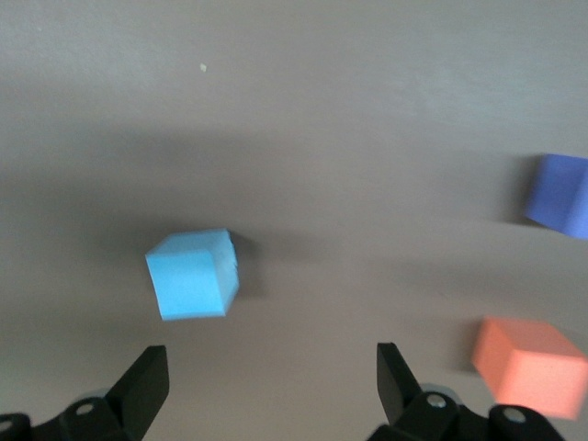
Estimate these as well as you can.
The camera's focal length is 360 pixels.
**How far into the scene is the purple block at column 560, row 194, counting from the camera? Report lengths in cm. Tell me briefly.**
Somewhere near 28.3 centimetres.

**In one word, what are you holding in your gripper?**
Nothing

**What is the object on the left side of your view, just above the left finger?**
It is a light blue cube-shaped block.

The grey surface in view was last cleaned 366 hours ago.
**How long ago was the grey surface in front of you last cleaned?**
366 hours ago

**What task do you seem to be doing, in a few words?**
Picking up or sorting coloured blocks

